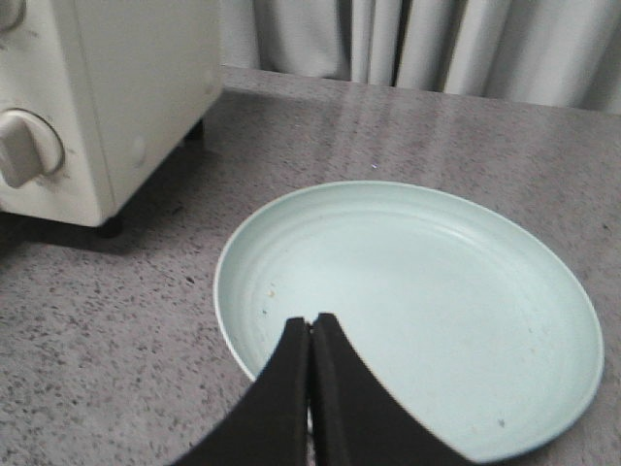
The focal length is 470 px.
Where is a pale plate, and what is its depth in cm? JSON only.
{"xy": [473, 324], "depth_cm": 26.7}
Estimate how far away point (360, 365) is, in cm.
8.8
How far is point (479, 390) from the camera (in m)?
0.235
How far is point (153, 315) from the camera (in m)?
0.262
